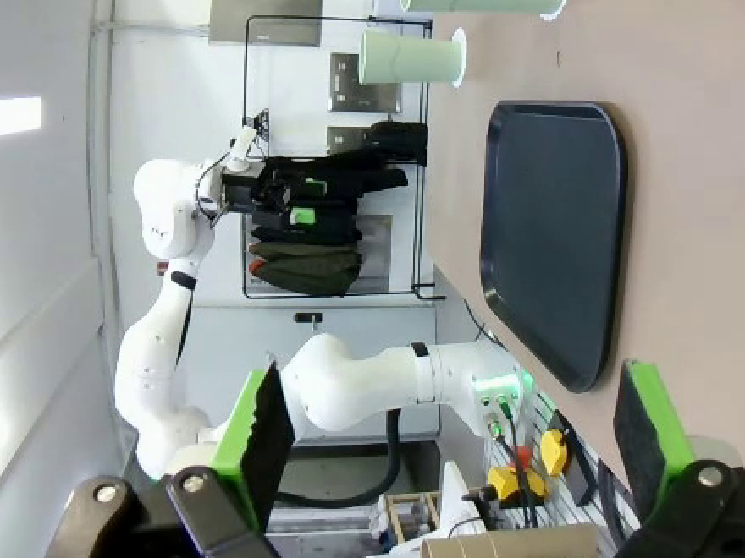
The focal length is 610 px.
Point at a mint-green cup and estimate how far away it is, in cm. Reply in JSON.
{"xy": [390, 58], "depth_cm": 89.0}
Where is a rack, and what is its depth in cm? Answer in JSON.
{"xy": [420, 286], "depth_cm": 468.1}
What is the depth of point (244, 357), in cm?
443.8
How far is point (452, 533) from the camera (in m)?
1.220
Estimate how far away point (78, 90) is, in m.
3.308
